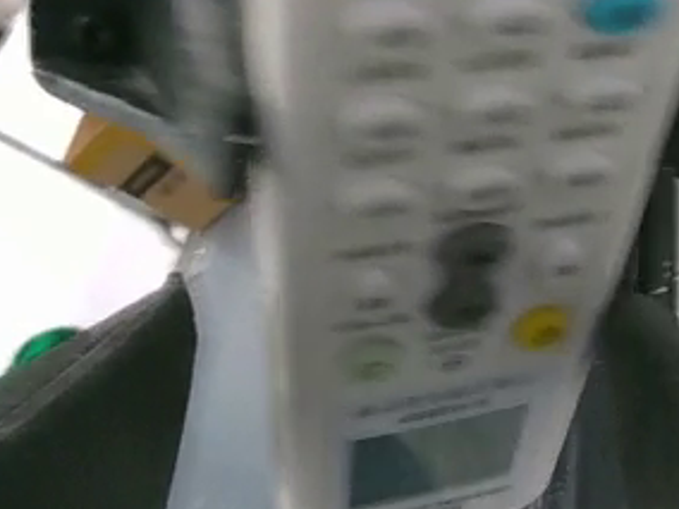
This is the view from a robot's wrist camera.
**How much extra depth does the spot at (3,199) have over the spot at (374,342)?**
That's about 223.5 cm.

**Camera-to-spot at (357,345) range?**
It's 12.6 cm away.

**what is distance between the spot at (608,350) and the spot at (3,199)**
That's roughly 238.3 cm.

